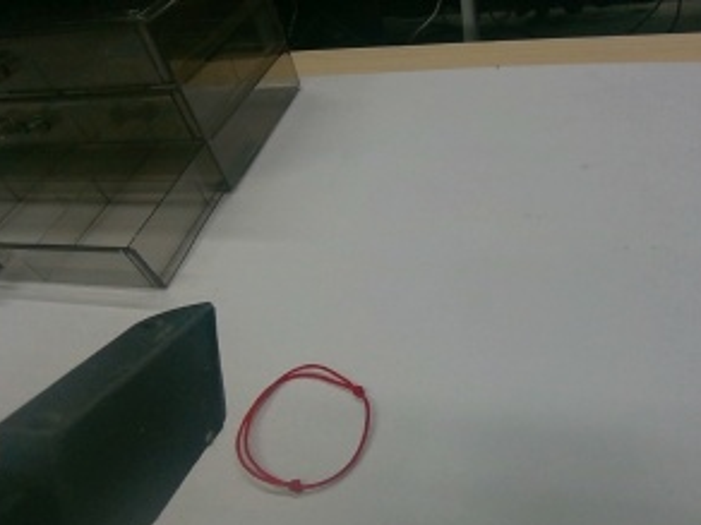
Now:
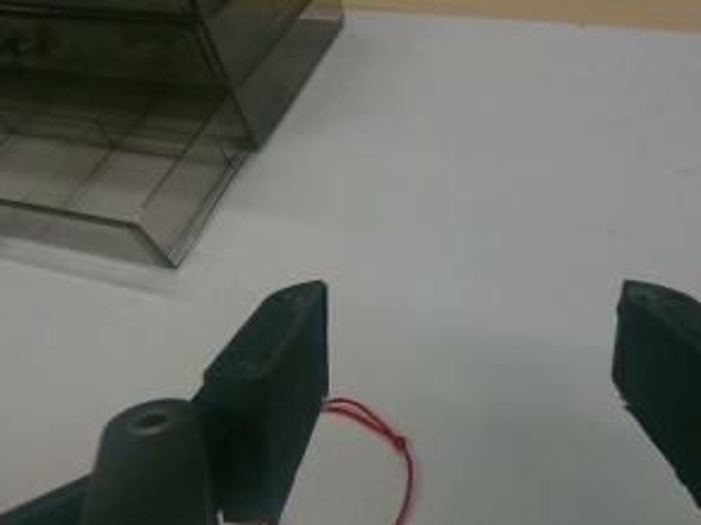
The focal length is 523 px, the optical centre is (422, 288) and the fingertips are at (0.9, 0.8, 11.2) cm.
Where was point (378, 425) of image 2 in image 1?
[339, 380]
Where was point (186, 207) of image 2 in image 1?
[172, 240]
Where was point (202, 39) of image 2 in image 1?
[179, 101]
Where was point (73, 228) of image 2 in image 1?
[75, 269]
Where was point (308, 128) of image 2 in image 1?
[274, 170]
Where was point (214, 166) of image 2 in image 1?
[195, 206]
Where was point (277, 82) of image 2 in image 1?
[244, 137]
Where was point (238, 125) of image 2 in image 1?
[214, 173]
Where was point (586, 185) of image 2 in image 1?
[506, 186]
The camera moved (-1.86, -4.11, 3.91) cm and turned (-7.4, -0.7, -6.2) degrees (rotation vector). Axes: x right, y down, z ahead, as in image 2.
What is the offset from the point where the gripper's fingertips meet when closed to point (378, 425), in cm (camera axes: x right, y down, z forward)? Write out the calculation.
Same point in image 1: (339, 380)
Lens distortion: small
Without the rotation = (339, 380) rotated by (7.4, 0.7, 6.2) degrees = (341, 303)
Disparity in y = 303 − 425 = -122 px
Pixels from centre = 303 − 288 = 15 px
Depth = (focal length × move down − pixels from centre × move ahead) ÷ disparity = (523 × (-4.11) − 15 × 3.91) ÷ (-122) = (-2149.53 − 58.65) ÷ (-122) = -2208.18 ÷ (-122) = 18.1 cm
Right of the camera = (x − centre x) × depth ÷ focal length = (378 − 422) × 18.1 ÷ 523 = -1.5 cm
Down from the camera = (y − centre y) × depth ÷ focal length = (425 − 288) × 18.1 ÷ 523 = 4.7 cm
Offset = (right, down, depth) − fingertips = (-1.5, 4.7, 18.1) − (0.9, 0.8, 11.2) = (-2.4, 3.9, 6.9) cm
Would closing now pinch that exact spot? no
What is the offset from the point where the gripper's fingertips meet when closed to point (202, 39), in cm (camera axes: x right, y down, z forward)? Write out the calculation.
Same point in image 1: (179, 101)
Lens distortion: small
Without the rotation = (179, 101) rotated by (7.4, 0.7, 6.2) degrees = (199, -5)
Disparity in y = -5 − 39 = -44 px
Pixels from centre = -5 − 288 = -293 px
Depth = (focal length × move down − pixels from centre × move ahead) ÷ disparity = (523 × (-4.11) − (-293) × 3.91) ÷ (-44) = (-2149.53 − (-1145.63)) ÷ (-44) = -1003.9 ÷ (-44) = 22.8 cm
Right of the camera = (x − centre x) × depth ÷ focal length = (202 − 422) × 22.8 ÷ 523 = -9.6 cm
Down from the camera = (y − centre y) × depth ÷ focal length = (39 − 288) × 22.8 ÷ 523 = -10.9 cm
Offset = (right, down, depth) − fingertips = (-9.6, -10.9, 22.8) − (0.9, 0.8, 11.2) = (-10.5, -11.7, 11.6) cm
Would closing now pinch that exact spot? no
